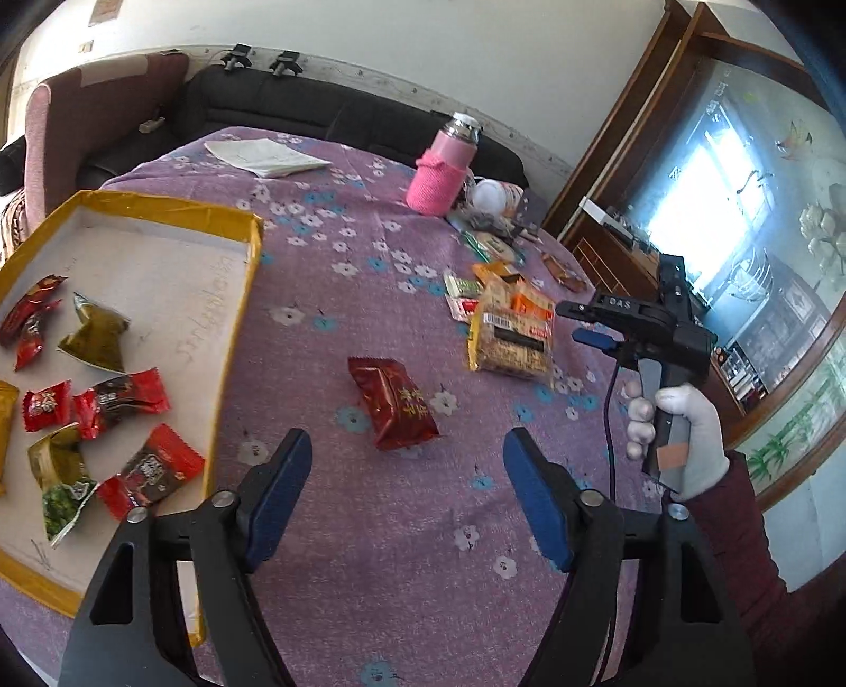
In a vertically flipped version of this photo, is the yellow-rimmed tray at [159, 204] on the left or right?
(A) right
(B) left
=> (B) left
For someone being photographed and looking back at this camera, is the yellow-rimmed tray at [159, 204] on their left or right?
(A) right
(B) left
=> (A) right
